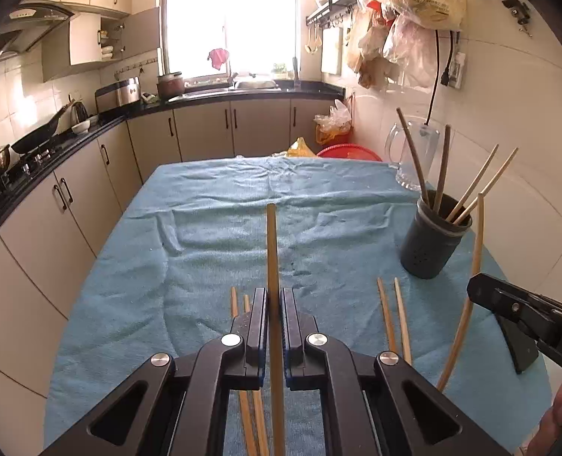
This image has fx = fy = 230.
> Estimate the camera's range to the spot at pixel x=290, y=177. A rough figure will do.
around 19 in
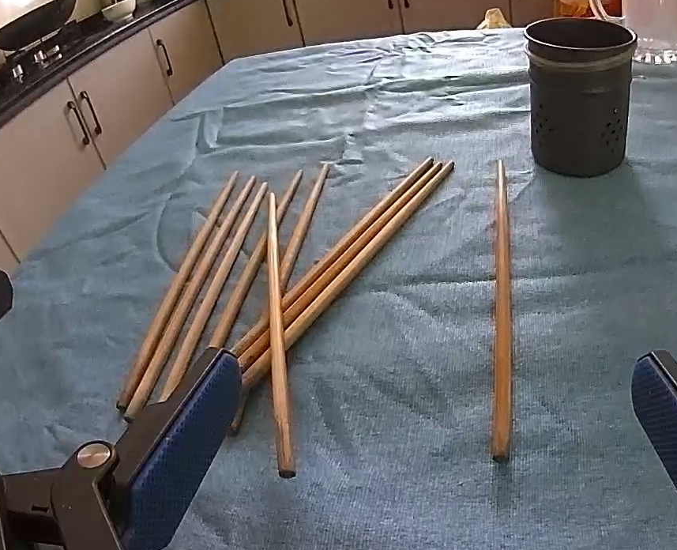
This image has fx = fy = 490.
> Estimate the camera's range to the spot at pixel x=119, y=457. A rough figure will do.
around 3 in
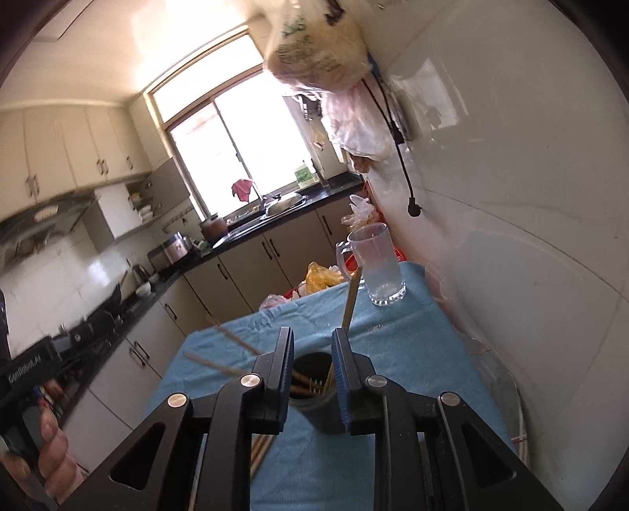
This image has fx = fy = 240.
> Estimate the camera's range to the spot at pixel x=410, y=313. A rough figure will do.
around 16 in
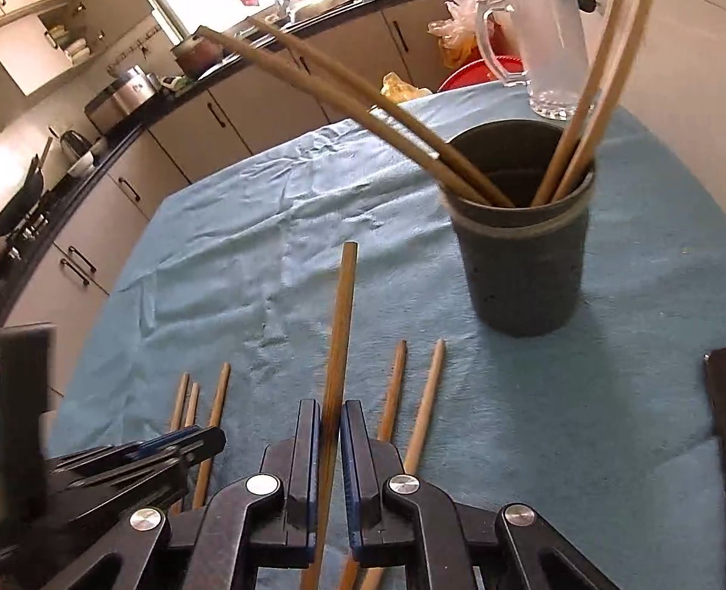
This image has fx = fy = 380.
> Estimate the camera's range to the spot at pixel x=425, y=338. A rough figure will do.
around 9 in
